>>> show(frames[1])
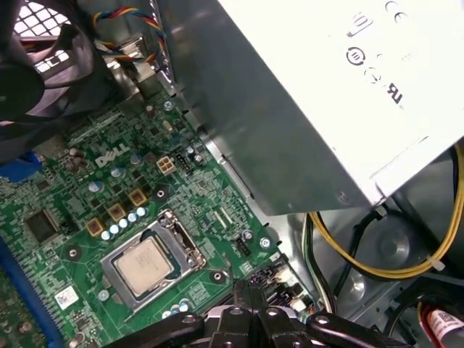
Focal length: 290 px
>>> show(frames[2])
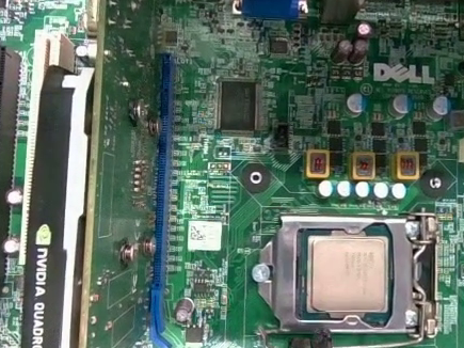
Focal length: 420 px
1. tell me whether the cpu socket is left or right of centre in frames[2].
Right
